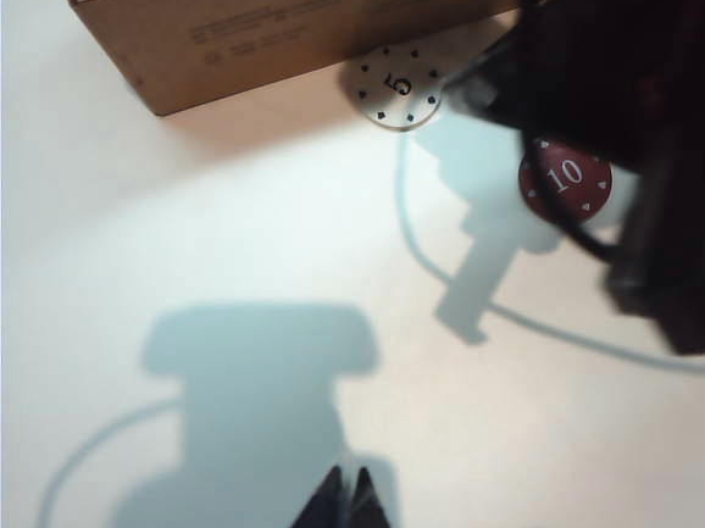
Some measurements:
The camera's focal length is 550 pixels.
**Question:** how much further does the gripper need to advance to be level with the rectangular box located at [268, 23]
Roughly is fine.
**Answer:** about 6 inches

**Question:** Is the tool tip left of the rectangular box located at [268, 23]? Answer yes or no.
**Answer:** no

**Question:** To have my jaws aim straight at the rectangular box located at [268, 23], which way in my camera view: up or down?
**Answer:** up

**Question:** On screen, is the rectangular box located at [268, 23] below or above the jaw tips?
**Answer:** above

